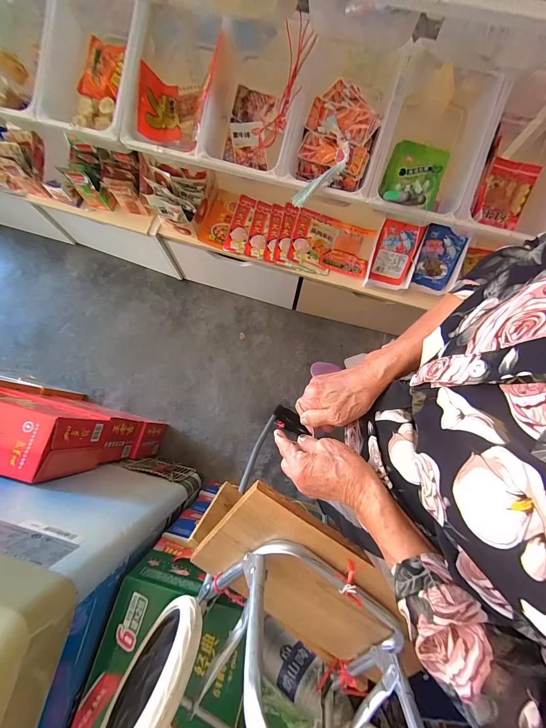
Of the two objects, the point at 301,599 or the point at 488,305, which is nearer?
the point at 488,305

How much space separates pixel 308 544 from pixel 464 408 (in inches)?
10.70

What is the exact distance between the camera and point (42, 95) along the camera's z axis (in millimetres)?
726

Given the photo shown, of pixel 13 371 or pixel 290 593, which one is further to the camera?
pixel 13 371

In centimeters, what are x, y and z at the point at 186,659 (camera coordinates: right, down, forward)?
(-8.6, 29.6, 29.6)

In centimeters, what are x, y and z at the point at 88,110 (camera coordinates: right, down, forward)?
(-48.9, -67.2, 78.4)

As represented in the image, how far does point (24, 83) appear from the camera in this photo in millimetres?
799

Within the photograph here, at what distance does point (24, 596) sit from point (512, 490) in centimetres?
43.2

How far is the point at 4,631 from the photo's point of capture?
0.262 m

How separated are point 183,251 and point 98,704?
1074 millimetres

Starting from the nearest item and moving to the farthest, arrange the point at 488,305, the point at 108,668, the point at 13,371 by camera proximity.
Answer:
the point at 488,305 → the point at 108,668 → the point at 13,371

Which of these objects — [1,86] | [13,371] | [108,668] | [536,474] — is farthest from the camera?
[13,371]

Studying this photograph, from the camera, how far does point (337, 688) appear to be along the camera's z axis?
0.434m

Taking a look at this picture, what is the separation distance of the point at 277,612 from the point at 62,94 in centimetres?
121.4

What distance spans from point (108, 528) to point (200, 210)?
32.81 inches

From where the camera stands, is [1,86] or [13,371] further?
[13,371]

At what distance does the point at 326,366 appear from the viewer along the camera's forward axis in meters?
1.208

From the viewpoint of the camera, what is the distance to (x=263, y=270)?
1.030 meters

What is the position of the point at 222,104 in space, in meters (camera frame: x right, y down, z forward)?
(-0.141, -0.726, 0.827)

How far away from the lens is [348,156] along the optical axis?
2.135 feet

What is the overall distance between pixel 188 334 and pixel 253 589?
1058mm

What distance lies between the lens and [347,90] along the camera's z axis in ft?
2.313

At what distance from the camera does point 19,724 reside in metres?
0.395
